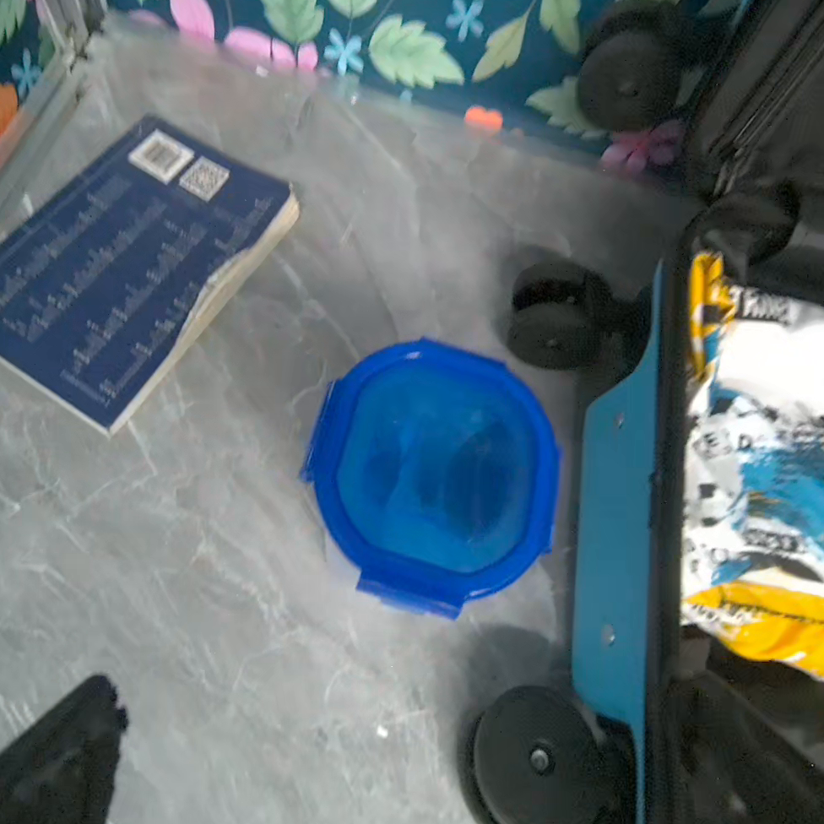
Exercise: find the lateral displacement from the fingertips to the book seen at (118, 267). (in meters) 0.174 to the left
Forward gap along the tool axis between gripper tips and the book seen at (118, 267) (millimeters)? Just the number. 284
